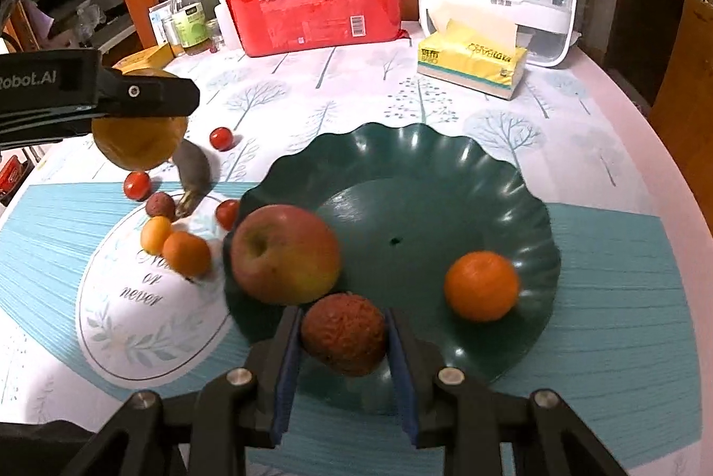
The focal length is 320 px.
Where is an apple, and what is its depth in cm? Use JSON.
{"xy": [283, 253], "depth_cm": 17.7}
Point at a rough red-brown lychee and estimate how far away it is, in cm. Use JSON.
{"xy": [344, 333], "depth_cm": 10.1}
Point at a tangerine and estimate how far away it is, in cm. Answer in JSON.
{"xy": [482, 286], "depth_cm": 17.2}
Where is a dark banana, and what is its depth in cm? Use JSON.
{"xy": [193, 173], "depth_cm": 29.5}
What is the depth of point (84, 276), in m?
0.26
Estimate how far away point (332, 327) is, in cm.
10.2
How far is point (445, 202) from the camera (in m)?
0.25
